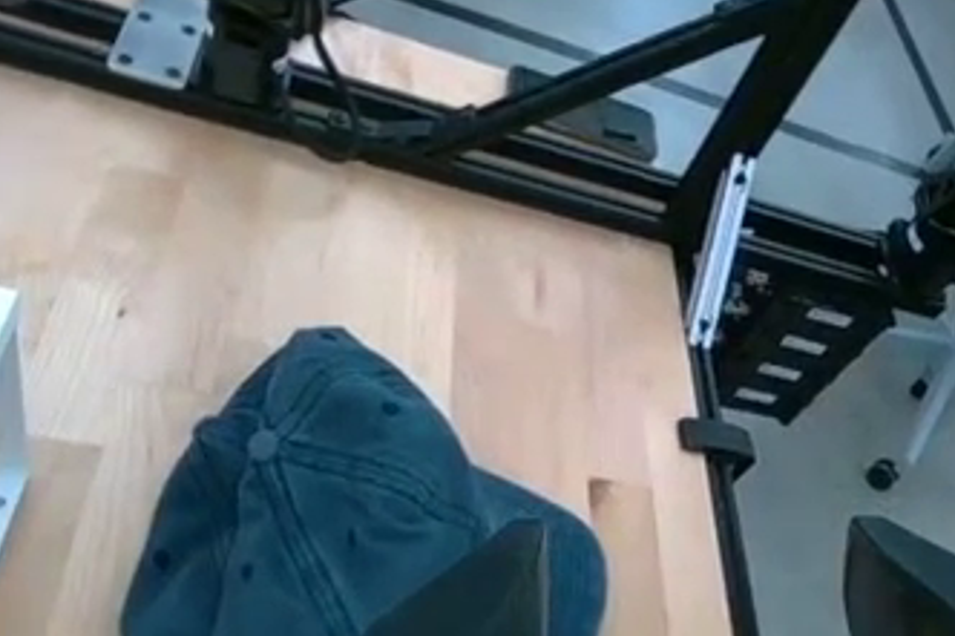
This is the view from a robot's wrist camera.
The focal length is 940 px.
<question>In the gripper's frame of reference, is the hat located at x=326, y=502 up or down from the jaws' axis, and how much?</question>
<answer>15.2 cm down</answer>
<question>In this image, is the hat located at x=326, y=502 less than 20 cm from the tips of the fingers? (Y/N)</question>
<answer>N</answer>
